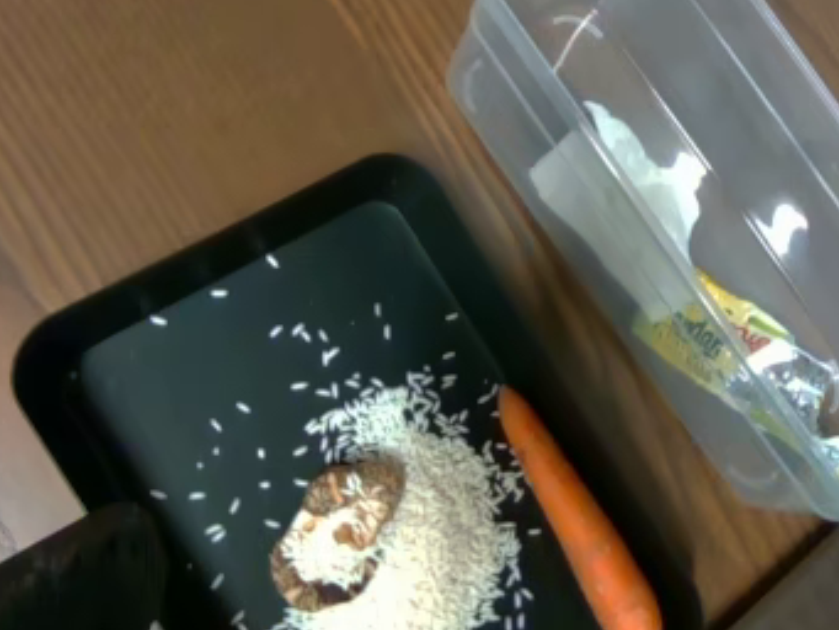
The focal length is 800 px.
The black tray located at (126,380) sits 302 mm from the gripper's fingertips.
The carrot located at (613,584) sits 298 mm from the gripper's fingertips.
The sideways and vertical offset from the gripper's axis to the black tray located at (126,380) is 176 mm to the left and 125 mm down.
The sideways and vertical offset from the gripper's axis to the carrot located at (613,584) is 34 mm to the right and 225 mm down.
